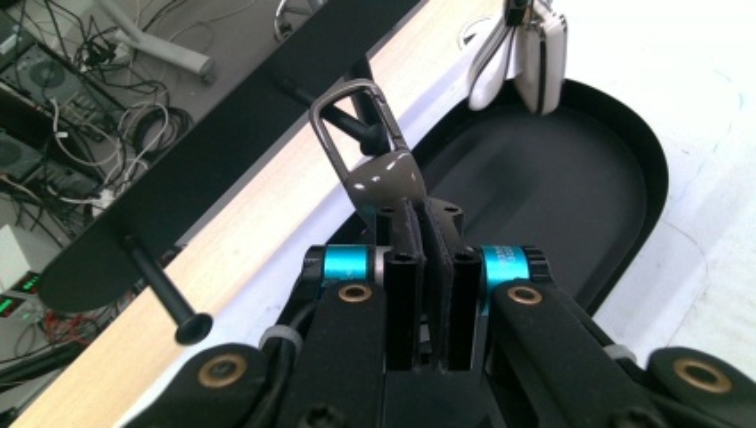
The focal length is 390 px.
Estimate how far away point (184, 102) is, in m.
1.307
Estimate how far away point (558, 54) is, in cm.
20.4
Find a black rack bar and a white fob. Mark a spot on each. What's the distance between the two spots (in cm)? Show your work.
Black rack bar: pixel (214, 161), depth ≈ 11.6 cm
White fob: pixel (535, 54), depth ≈ 20.8 cm
Offset across the image ≈ 15.2 cm
Depth offset = 20.8 − 11.6 = 9.2 cm
Straight-line distance = √(offset across the image² + depth offset²) = √(15.2² + 9.2²) = 17.8 cm
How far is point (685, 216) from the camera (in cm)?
25.2
